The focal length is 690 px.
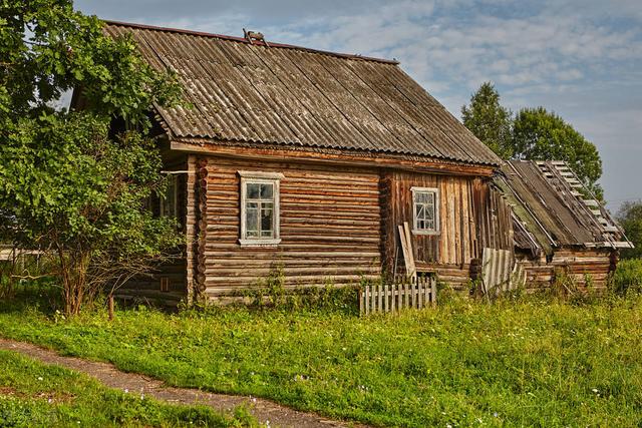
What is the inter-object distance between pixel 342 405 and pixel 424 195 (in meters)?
11.0

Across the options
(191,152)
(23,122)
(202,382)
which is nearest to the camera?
(202,382)

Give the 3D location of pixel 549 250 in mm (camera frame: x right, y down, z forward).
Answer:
(6494, 1028, 19703)

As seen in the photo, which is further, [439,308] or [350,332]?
[439,308]

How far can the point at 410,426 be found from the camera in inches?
250

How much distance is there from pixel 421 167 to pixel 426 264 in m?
2.37

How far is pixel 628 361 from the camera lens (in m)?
9.12

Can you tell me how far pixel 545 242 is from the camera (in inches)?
779

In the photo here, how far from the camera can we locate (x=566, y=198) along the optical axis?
2273 centimetres

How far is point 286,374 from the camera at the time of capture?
8.13 meters

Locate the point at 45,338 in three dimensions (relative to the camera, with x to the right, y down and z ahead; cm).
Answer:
(-414, 187, 1041)

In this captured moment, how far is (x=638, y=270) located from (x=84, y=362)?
21623 millimetres

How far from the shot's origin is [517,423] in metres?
6.59

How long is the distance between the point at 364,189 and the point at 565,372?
8478 mm

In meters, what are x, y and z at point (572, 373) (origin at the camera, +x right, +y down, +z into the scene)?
(3.06, 1.94, 8.42)

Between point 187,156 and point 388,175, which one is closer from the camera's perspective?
point 187,156

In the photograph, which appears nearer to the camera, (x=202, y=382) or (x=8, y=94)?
(x=202, y=382)

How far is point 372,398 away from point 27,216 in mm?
7484

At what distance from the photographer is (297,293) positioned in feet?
49.6

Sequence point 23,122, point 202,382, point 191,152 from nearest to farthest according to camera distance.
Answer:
point 202,382, point 23,122, point 191,152

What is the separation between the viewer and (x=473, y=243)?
18.0m

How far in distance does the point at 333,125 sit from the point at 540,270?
25.1 feet

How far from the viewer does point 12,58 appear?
37.1 ft
